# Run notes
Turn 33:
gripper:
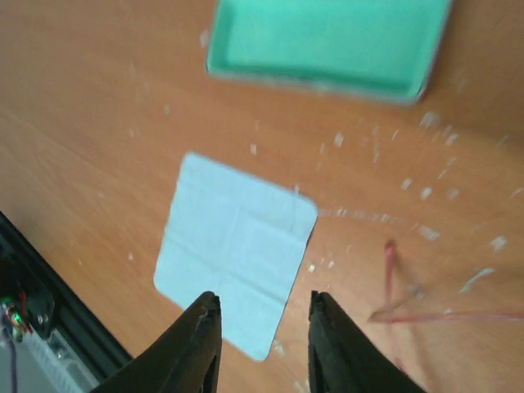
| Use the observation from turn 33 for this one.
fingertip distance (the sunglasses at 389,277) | 5.4 inches |
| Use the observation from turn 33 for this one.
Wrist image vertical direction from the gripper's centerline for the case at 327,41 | up |
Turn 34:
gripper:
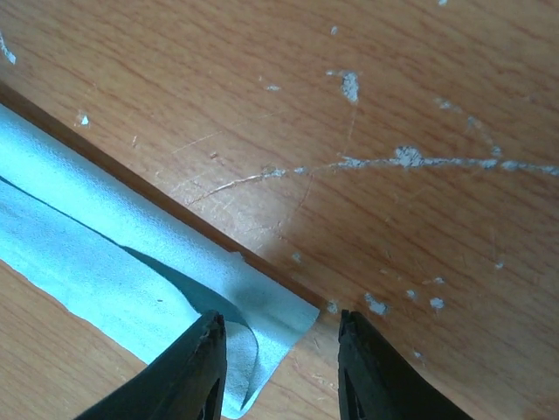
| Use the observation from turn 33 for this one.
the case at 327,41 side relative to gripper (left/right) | right |
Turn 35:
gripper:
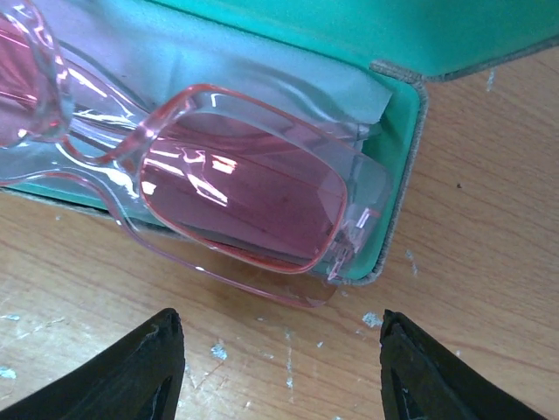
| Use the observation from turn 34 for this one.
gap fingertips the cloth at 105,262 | 2.4 inches |
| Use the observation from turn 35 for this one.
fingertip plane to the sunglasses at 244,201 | 0.3 inches |
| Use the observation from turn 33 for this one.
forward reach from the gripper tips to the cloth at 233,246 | 5.7 inches |
